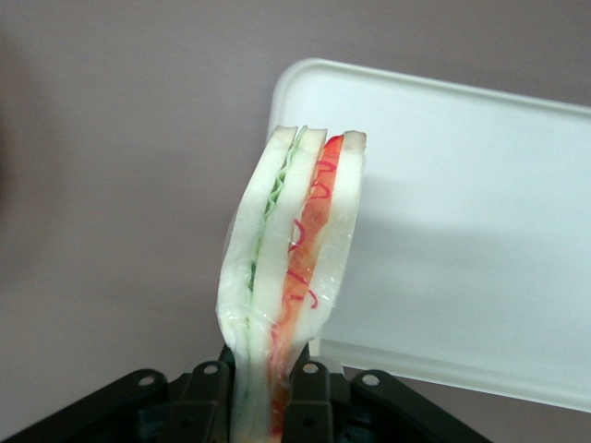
1. Where in the image do you see a sandwich, and how far from the camera (in millimetres)?
x=291, y=268, 136 mm
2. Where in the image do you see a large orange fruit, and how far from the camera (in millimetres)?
I can't answer that: there isn't a large orange fruit in the photo.
